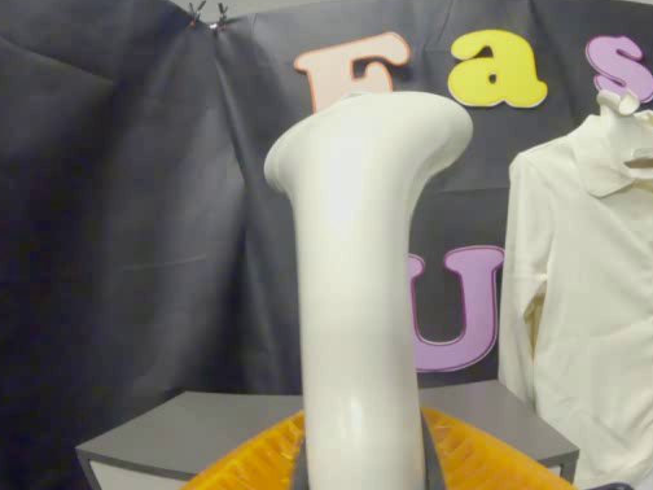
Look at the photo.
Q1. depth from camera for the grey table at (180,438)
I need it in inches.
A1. Estimated at 17 in.

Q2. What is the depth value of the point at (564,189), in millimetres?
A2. I'd estimate 482 mm.

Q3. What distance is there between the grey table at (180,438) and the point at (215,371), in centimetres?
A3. approx 30 cm

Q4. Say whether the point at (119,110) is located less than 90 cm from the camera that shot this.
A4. yes

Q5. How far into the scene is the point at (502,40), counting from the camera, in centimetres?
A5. 85 cm from the camera.

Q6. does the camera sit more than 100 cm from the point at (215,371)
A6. no

